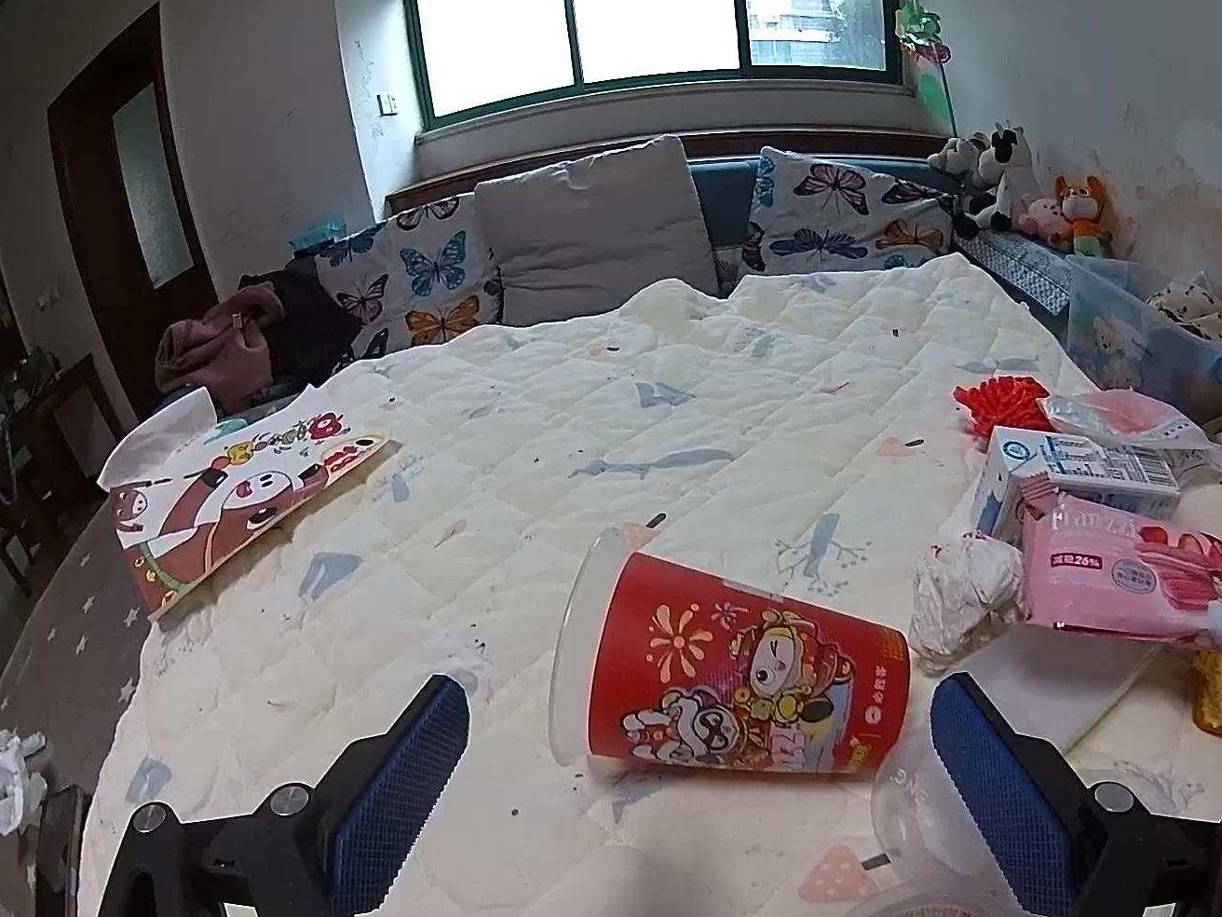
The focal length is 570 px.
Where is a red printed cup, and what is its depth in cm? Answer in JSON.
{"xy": [743, 673], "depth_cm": 17.5}
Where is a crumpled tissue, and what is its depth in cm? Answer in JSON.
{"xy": [962, 594], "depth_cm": 20.5}
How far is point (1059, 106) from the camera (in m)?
1.035
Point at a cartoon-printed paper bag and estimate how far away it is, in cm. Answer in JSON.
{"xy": [231, 500], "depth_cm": 36.8}
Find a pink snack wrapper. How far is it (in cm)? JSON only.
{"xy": [1139, 575], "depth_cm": 17.4}
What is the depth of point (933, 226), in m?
1.397
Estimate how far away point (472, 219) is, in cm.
138.0
